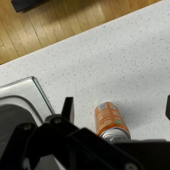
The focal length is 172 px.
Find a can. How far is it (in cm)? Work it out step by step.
Location: (108, 116)
Opposite edges: (96, 131), (122, 118)
Size in pixels = √((122 − 96)² + (131 − 118)²) = 29 px
Physical size ≈ 5.4 cm
Distance = focal length × physical size ÷ size in pixels = 172 × 5.4 ÷ 29 = 32.0 cm
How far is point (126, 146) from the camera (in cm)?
9.2
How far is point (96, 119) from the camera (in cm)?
33.4
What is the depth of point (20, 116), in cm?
41.3
